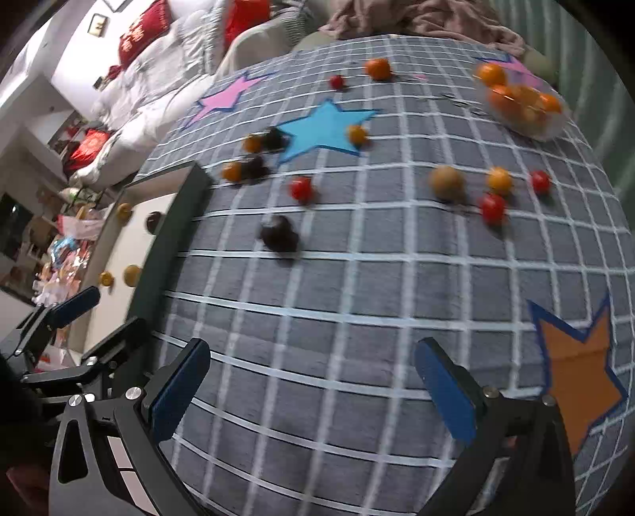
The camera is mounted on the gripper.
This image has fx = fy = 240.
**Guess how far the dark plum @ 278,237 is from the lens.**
17.4 centimetres

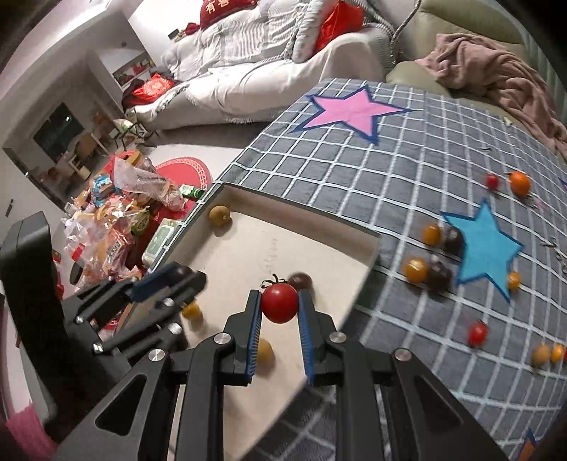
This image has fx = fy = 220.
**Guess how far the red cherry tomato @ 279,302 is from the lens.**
10.6 centimetres

